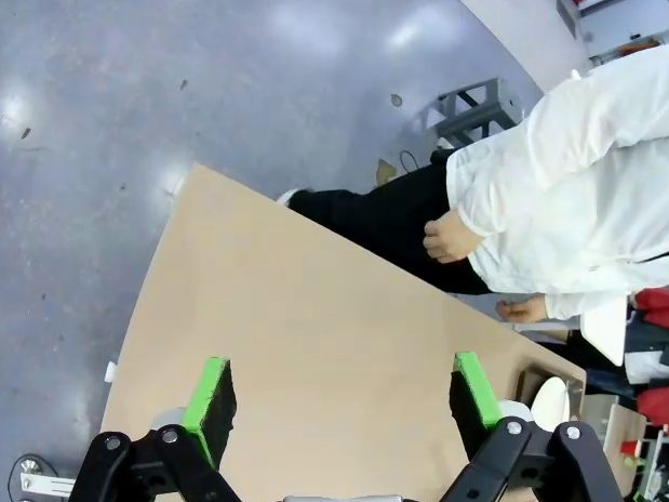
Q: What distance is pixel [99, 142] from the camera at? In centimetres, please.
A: Close to 109.1 centimetres.
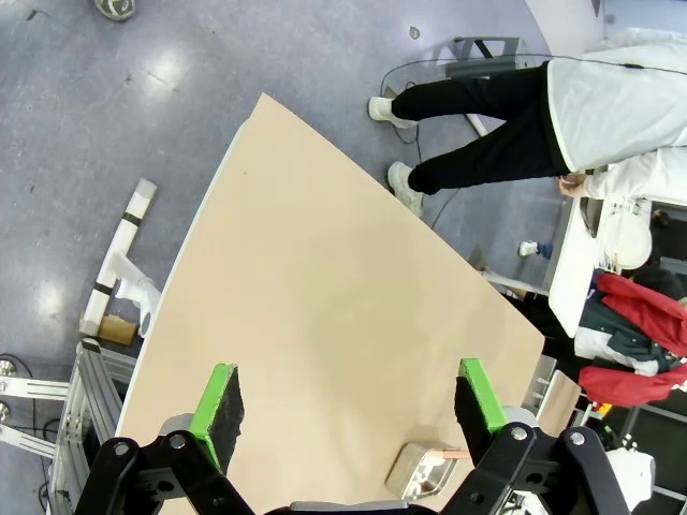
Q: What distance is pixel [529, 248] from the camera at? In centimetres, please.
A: Close to 269.3 centimetres.
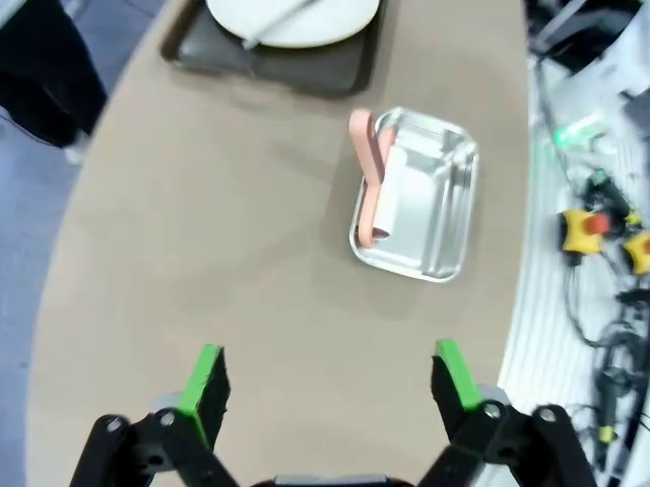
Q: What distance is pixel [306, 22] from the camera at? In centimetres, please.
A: Close to 45.4 centimetres.
